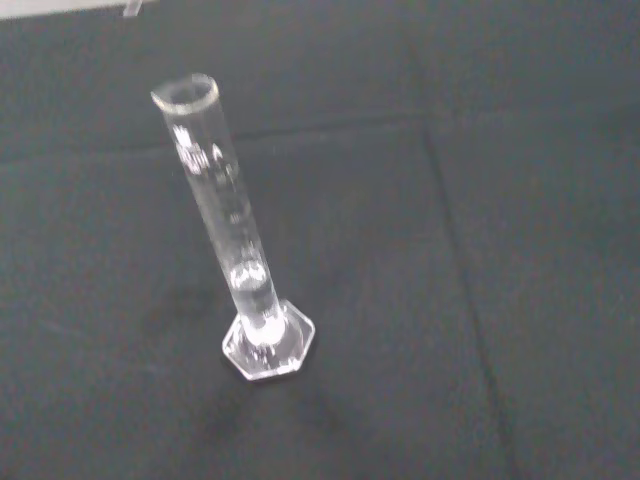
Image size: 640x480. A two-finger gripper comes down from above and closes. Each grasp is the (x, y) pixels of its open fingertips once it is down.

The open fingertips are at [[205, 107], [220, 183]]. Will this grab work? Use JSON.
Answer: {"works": true}

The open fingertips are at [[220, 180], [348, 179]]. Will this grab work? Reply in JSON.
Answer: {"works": false, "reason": "misses"}

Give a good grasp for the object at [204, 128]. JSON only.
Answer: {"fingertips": [[152, 160], [253, 132]]}

